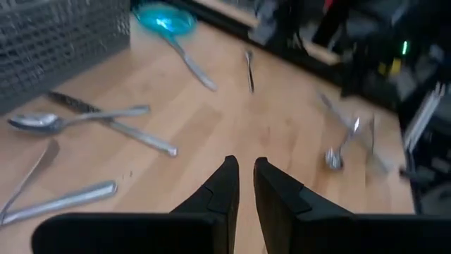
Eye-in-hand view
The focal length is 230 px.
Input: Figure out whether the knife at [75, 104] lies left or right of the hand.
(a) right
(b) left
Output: b
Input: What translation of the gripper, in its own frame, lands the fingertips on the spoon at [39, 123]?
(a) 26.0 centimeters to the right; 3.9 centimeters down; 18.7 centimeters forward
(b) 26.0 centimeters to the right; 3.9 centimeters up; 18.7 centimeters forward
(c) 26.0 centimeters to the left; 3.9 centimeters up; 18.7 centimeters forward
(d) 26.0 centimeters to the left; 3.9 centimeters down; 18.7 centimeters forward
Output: d
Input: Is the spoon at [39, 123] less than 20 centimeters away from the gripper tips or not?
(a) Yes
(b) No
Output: b
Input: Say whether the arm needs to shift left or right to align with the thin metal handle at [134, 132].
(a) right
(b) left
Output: b
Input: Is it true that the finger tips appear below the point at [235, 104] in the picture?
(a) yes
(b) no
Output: a
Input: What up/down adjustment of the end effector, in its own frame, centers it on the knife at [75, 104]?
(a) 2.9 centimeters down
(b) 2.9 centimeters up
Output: a
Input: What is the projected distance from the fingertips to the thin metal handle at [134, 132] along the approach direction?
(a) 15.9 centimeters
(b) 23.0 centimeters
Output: b
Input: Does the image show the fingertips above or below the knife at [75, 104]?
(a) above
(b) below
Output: b
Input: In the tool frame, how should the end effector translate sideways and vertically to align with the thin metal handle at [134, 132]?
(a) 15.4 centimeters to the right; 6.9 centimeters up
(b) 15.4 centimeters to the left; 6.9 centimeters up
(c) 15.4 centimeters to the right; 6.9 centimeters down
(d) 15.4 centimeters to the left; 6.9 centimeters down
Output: d
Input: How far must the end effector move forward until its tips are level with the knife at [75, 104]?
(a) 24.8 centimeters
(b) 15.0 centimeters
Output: a
